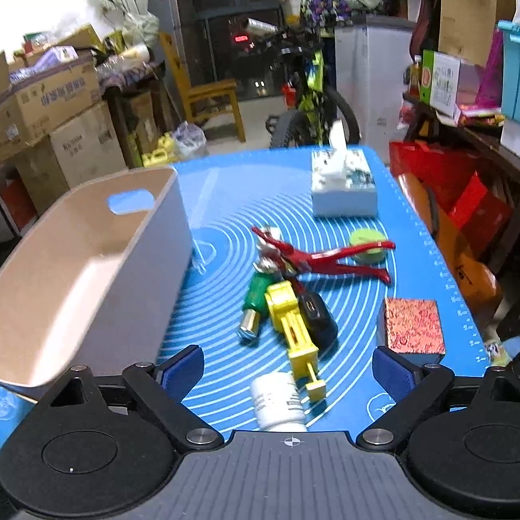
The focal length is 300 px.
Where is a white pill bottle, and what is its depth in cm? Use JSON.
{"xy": [275, 392], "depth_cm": 21.5}
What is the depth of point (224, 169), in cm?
57.6
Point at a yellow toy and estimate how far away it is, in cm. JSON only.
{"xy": [281, 300], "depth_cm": 27.1}
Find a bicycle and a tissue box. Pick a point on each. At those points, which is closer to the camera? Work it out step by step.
Bicycle: at (317, 118), depth ≈ 90.2 cm
Tissue box: at (346, 192), depth ≈ 39.2 cm
Compare the depths: 39.2 < 90.2
Closer: tissue box
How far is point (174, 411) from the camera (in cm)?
6.6
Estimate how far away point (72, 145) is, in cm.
76.7
